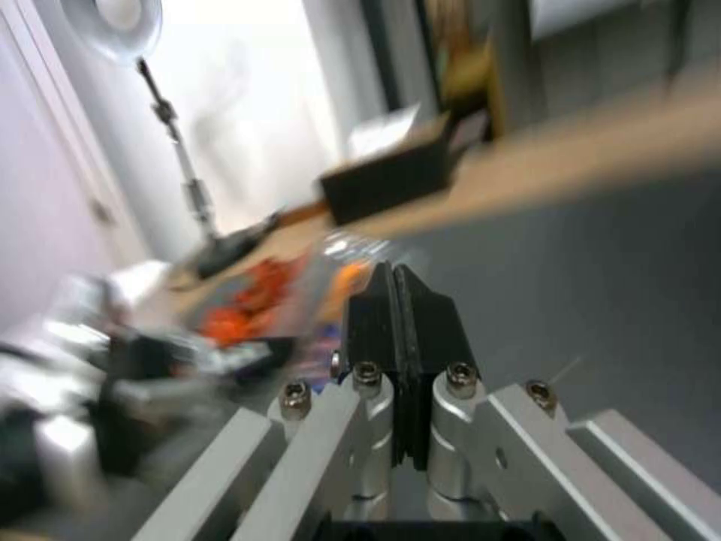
Estimate the distance from the camera to point [493, 48].
[1] 373 cm [2] 131 cm [3] 221 cm [4] 629 cm
3
Estimate the distance from the camera to point [635, 196].
[1] 87 cm [2] 43 cm [3] 175 cm [4] 354 cm
2
Estimate the distance from the camera to point [491, 469].
[1] 8 cm [2] 13 cm
1
Estimate the distance from the camera to point [33, 240].
[1] 157 cm [2] 83 cm
2
Estimate the distance from the camera to point [518, 194].
[1] 54 cm [2] 246 cm [3] 25 cm [4] 115 cm
1
